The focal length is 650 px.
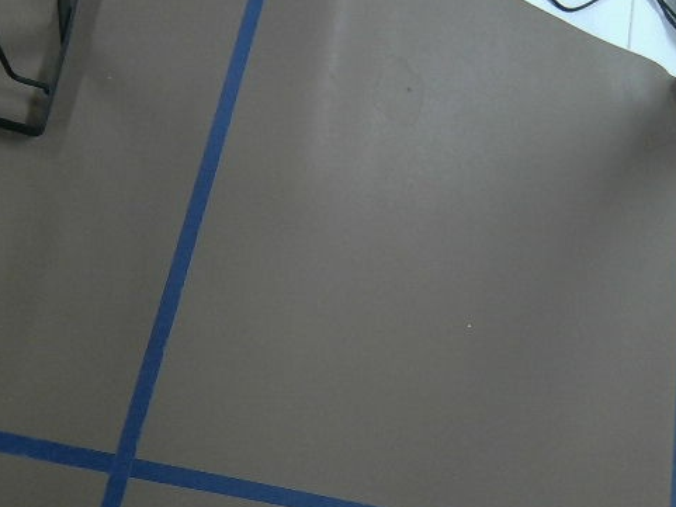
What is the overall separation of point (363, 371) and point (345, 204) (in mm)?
109

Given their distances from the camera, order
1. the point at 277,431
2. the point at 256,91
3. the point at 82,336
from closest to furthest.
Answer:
the point at 82,336 → the point at 277,431 → the point at 256,91

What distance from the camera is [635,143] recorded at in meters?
0.54

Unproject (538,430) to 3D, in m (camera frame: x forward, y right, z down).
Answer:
(0.455, 0.140, 0.124)

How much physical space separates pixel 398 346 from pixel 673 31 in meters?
0.56

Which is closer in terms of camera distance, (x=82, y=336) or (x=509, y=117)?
(x=82, y=336)

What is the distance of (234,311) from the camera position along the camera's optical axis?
15.30 inches

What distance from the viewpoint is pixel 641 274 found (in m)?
0.52

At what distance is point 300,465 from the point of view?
15.26 inches

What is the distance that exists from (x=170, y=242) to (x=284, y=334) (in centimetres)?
8.8

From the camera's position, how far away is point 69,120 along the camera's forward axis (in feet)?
1.22

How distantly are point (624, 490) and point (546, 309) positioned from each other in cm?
14.4

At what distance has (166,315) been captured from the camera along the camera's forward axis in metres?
0.37

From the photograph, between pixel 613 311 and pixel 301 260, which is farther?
pixel 613 311

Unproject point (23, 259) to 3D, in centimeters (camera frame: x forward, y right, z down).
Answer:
(35.0, -17.0, 0.3)

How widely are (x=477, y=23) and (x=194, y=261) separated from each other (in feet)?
0.93

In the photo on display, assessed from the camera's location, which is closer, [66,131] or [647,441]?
[66,131]

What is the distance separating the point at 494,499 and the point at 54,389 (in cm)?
28.4

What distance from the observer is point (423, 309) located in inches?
17.21

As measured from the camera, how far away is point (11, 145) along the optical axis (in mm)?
357

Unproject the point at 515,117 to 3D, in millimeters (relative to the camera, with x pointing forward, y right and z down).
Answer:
(495, 133, -103)

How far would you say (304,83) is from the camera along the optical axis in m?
0.43

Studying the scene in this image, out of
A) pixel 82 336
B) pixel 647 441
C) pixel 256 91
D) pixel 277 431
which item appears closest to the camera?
pixel 82 336
